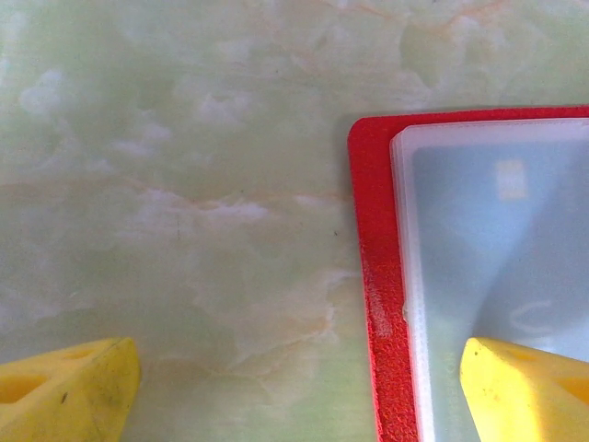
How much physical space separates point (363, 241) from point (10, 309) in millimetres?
96

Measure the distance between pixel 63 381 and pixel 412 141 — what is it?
10.2 cm

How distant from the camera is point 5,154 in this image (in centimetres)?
9.9

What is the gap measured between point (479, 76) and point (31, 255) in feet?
0.46

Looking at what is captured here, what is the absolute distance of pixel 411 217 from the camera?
0.337 ft

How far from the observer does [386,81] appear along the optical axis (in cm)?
10.9

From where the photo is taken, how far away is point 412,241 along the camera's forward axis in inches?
4.01

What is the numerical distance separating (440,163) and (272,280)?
2.31 inches

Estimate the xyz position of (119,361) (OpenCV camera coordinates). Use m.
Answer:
(-0.041, 0.033, 0.084)

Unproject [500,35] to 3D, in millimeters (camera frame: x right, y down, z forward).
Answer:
(65, -59, 113)

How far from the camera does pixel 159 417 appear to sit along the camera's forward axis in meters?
0.09

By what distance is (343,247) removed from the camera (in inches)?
4.03

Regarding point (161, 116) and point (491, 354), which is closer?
point (491, 354)

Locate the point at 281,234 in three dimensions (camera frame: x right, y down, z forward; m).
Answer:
(-0.004, 0.004, 0.102)

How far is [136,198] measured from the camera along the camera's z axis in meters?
0.10

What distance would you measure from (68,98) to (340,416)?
0.12 metres

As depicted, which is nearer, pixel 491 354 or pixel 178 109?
pixel 491 354

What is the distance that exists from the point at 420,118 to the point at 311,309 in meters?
0.06

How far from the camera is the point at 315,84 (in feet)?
0.35

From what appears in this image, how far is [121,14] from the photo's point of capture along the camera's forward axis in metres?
0.11
